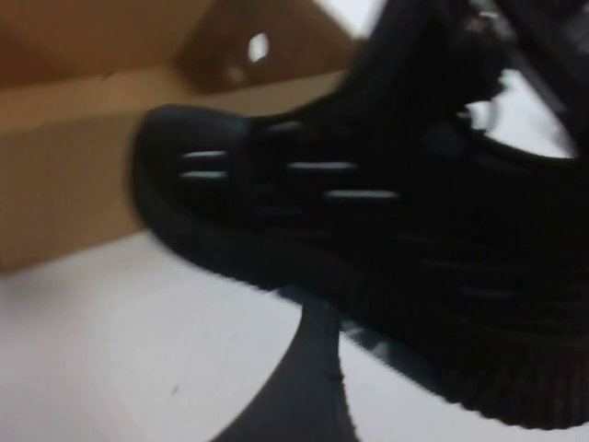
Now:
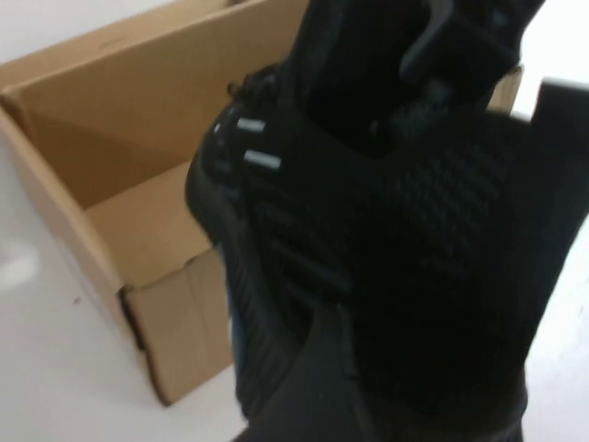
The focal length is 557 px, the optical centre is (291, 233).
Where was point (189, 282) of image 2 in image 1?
[35, 147]
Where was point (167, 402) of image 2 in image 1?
[0, 272]
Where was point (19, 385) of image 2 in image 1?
out of view
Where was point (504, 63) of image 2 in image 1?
moved
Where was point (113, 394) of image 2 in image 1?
out of view
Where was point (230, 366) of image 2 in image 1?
[68, 256]
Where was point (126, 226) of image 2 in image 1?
out of view
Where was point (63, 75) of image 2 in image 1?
out of view
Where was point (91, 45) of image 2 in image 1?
out of view
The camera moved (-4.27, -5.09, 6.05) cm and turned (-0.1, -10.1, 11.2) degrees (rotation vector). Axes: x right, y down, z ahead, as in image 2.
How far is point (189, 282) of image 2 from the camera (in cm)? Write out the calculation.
Same point in image 1: (35, 147)
Lens distortion: small
Without the rotation = (35, 147) rotated by (0.1, 10.1, -11.2) degrees = (135, 190)
Shift in y = 190 - 282 = -92 px
Pixels from centre = 190 - 233 = -43 px
Depth = (focal length * move down - pixels from centre * move ahead) / shift = (557 * (-5.09) - (-43) * 6.05) / (-92) = (-2835.13 - (-260.15)) / (-92) = -2574.98 / (-92) = 28.0 cm
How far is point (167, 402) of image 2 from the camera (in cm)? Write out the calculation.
Same point in image 1: (0, 272)
Lens distortion: small
Without the rotation = (0, 272) rotated by (0.1, 10.1, -11.2) degrees = (127, 311)
Shift in y = 311 - 402 = -91 px
Pixels from centre = 311 - 233 = 78 px
Depth = (focal length * move down - pixels from centre * move ahead) / shift = (557 * (-5.09) - 78 * 6.05) / (-91) = (-2835.13 - 471.9) / (-91) = -3307.03 / (-91) = 36.3 cm
